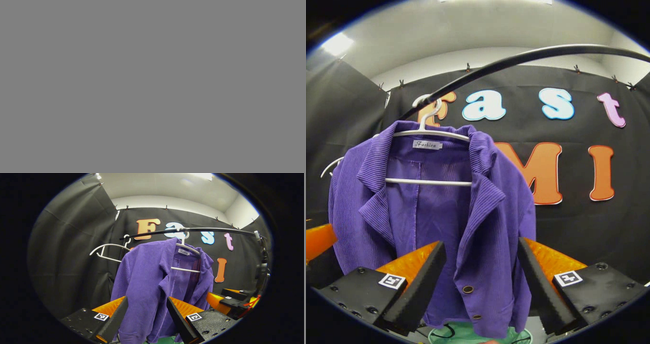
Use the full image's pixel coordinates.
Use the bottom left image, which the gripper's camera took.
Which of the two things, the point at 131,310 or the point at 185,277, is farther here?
the point at 185,277

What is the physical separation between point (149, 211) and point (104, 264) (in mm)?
889

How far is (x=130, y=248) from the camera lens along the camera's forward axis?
77.2 cm

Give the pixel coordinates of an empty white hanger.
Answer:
[105,251]

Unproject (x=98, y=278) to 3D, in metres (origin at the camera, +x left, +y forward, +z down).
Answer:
(0.517, 0.654, 0.223)

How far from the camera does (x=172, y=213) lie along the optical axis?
84.1cm

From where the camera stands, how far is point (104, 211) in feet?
2.161

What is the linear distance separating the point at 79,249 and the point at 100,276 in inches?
14.81

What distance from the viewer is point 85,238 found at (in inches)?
19.04

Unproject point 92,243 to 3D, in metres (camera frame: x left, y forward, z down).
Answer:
(0.529, 0.585, -0.157)

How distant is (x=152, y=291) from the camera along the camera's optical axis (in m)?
0.212

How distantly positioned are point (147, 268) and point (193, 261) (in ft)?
0.671

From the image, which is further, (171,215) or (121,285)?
(171,215)

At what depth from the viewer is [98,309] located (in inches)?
2.98

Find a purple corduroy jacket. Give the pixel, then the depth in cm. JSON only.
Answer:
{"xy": [149, 278], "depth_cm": 22.1}

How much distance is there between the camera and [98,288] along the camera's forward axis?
2.031ft

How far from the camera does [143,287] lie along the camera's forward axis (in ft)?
0.698

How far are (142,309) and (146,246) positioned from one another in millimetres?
215

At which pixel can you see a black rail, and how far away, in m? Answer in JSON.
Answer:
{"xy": [202, 230], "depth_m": 0.255}

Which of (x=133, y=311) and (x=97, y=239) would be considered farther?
(x=97, y=239)
